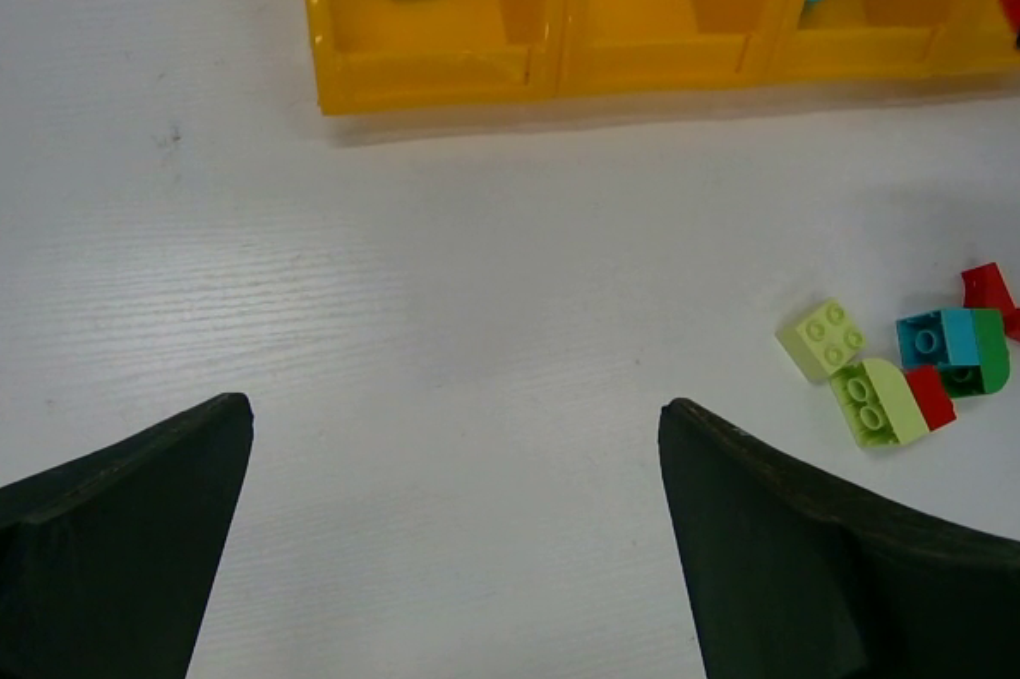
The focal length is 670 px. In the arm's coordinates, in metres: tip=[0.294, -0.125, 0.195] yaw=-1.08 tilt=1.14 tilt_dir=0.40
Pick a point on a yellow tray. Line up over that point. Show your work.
Yellow tray: pixel (552, 6)
Where the gripper would land: (390, 461)
Error right in the picture ≈ 0.062 m
Error up in the picture ≈ 0.206 m
Picture right, in the arm's axes = (cos(yaw), sin(yaw)) = (cos(-1.08), sin(-1.08)) = (0.471, -0.882)
Picture up, in the arm's axes = (-sin(yaw), cos(yaw)) = (0.882, 0.471)
Move = error right × picture right + error up × picture up = 0.062 × (0.471, -0.882) + 0.206 × (0.882, 0.471) = (0.211, 0.042) m
New position = tip + move = (0.294, -0.125) + (0.211, 0.042) = (0.505, -0.083) m
Length of the move = √(0.211² + 0.042²) = 0.215 m
Lined up to begin with (within 0.02 m)? 0.215 ≥ 0.02, so no
